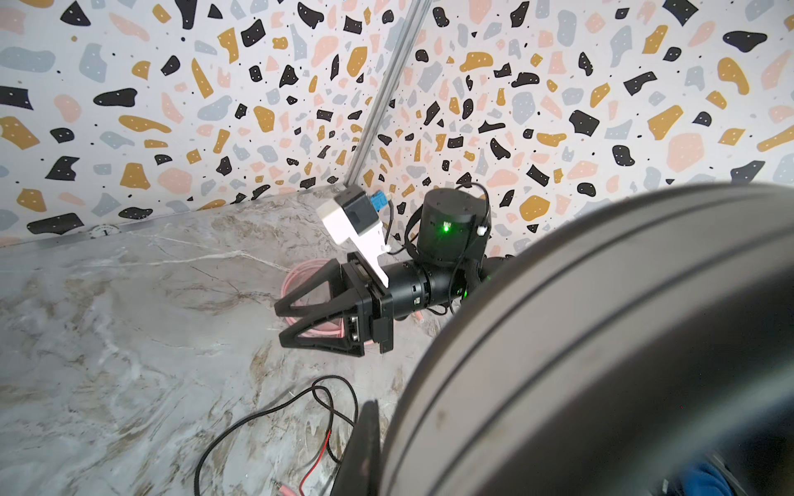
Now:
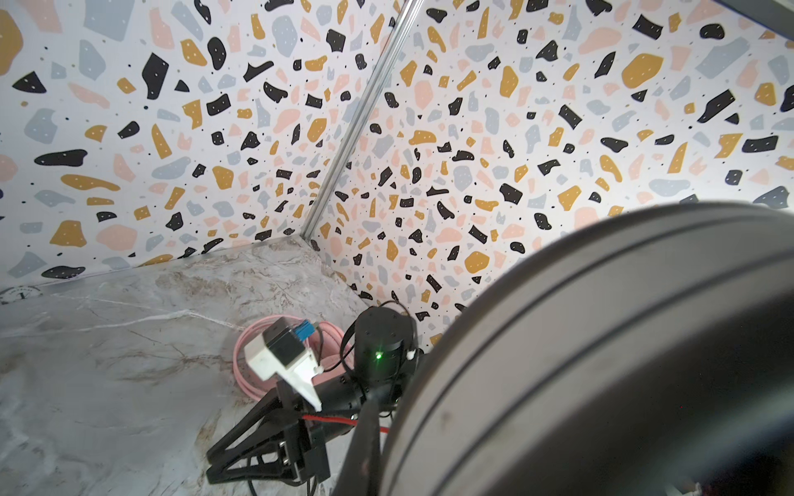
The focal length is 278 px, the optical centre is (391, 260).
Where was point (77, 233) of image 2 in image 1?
[141, 176]
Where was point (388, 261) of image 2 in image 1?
hidden
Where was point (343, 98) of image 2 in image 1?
[384, 20]
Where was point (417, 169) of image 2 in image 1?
[468, 101]
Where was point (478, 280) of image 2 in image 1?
[534, 229]
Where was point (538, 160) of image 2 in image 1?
[626, 75]
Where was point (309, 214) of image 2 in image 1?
[351, 162]
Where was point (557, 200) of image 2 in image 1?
[646, 127]
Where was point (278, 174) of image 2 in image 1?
[318, 115]
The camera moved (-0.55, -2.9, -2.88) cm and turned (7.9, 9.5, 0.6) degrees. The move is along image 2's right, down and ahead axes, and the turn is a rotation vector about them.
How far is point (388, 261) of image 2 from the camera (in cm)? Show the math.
Match in image 1: hidden, so can't triangulate
Depth ~ 87.8 cm
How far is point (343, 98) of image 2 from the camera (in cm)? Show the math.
Match in image 1: (384, 20)
Lens distortion: small, but non-square pixels can throw off triangulation
Depth ~ 71.3 cm
